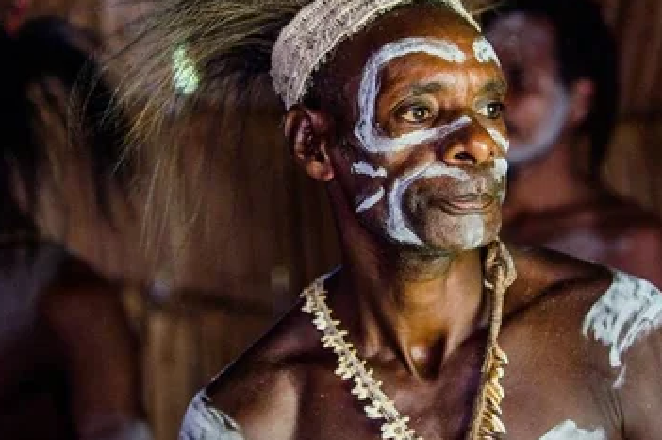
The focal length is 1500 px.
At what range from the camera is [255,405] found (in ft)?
8.06

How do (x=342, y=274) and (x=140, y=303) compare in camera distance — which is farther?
(x=140, y=303)

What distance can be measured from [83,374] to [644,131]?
1.80 m

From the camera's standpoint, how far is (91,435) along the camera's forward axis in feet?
10.9

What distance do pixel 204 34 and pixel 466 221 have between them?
622mm

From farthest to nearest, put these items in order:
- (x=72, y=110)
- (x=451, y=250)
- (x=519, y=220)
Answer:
(x=519, y=220)
(x=72, y=110)
(x=451, y=250)

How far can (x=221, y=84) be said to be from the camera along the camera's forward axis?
9.04 ft

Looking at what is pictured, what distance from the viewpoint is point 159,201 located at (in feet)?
9.42

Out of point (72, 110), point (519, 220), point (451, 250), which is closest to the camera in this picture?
point (451, 250)

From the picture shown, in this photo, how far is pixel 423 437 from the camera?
7.90 ft

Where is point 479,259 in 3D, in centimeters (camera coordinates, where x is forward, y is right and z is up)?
(251, 25, -7)

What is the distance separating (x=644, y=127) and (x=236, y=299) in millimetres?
1277

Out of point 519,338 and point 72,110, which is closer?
point 519,338

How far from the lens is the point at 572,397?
94.2 inches

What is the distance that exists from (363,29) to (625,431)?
0.77 metres

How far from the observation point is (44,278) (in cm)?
342

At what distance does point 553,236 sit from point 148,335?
4.43ft

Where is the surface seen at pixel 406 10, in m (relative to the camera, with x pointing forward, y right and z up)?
(2.45, 0.12, 0.34)

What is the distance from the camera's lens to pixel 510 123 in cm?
387

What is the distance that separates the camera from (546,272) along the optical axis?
2533 millimetres

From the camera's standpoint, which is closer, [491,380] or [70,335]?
[491,380]

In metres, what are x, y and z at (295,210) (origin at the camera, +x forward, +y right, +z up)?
(4.25, -0.10, 0.03)

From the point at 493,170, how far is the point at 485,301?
27 centimetres
